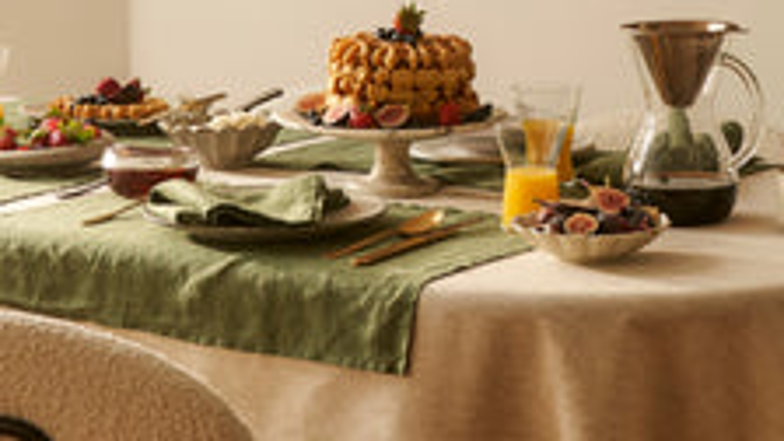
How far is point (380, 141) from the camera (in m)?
2.629
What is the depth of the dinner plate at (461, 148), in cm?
275.8
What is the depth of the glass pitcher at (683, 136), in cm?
244.9
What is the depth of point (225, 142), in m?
2.699
